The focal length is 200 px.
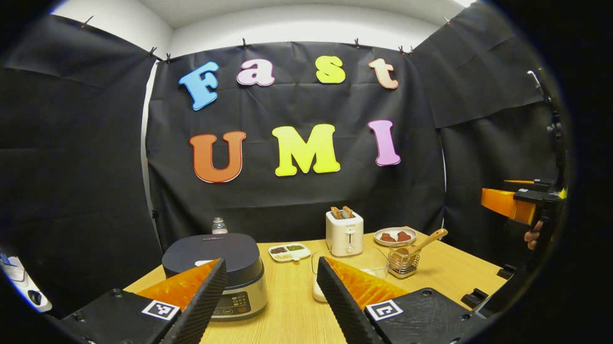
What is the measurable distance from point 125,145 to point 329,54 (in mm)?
1278

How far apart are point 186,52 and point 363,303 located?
5.305 ft

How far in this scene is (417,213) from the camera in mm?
927

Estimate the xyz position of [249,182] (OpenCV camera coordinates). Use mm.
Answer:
(-273, 60, 937)

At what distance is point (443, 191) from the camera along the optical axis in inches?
36.20

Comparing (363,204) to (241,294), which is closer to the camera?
(241,294)

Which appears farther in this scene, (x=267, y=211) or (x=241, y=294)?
(x=267, y=211)

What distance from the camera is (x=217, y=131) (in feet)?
3.053

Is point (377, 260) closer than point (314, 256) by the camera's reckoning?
Yes

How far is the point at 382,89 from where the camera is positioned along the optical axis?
3.287 ft

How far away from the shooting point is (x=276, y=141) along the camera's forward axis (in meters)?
0.969

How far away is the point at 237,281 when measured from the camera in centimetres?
28.1

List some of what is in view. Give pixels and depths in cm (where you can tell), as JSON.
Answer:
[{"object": "rice cooker", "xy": [239, 259], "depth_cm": 32.4}, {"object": "bench", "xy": [286, 329]}]

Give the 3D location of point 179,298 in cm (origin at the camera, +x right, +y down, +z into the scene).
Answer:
(-6.3, 7.6, 6.8)

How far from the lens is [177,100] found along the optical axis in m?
0.892

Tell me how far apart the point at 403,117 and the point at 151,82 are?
150.2 centimetres

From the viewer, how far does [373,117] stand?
100.4cm

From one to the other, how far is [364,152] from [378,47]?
33.59 inches
